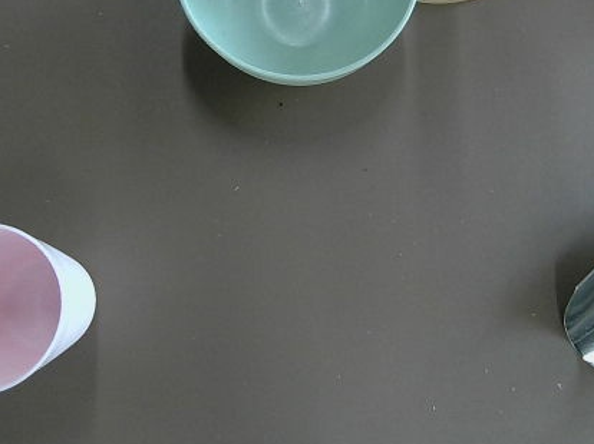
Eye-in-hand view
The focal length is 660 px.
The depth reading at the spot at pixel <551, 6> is 410 mm.
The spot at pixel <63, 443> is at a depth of 384 mm.
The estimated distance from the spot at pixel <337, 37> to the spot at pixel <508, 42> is 110 mm.
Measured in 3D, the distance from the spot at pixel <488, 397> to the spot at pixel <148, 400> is 195 mm.
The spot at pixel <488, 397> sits 386 mm from the camera.
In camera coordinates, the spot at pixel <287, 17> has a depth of 400 mm.
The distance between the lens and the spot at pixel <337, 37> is 391 mm.
